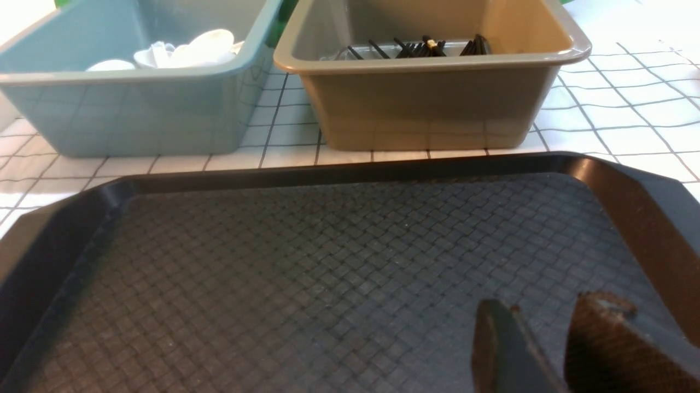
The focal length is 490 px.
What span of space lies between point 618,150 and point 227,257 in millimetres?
318

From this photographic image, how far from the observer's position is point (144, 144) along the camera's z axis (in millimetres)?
434

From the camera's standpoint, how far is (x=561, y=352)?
0.860 feet

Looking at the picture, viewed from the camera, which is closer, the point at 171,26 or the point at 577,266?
the point at 577,266

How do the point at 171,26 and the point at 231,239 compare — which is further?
the point at 171,26

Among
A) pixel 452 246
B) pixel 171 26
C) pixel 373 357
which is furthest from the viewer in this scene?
pixel 171 26

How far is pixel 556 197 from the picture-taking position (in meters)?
0.362

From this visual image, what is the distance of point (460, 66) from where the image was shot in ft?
1.118

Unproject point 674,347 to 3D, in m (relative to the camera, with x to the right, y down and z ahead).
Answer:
(0.056, 0.026, 0.089)

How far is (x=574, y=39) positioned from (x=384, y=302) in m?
0.236

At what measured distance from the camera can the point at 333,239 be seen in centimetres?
34.6

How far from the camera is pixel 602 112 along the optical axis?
45.7 cm

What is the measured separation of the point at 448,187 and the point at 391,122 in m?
0.070

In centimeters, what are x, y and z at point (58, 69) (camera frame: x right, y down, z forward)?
(-29.4, -13.3, 48.5)

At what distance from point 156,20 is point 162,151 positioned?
279 millimetres

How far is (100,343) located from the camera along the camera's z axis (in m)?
0.289

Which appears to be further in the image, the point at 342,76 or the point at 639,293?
the point at 342,76

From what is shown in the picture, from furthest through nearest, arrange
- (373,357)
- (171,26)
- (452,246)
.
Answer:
(171,26) → (452,246) → (373,357)

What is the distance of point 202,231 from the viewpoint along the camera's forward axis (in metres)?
0.363

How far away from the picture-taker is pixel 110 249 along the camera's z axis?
1.165ft

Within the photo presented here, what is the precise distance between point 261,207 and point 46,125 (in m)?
0.204

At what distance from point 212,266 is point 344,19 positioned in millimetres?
383

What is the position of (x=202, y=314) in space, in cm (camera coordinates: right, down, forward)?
(-9.6, 6.6, 30.2)
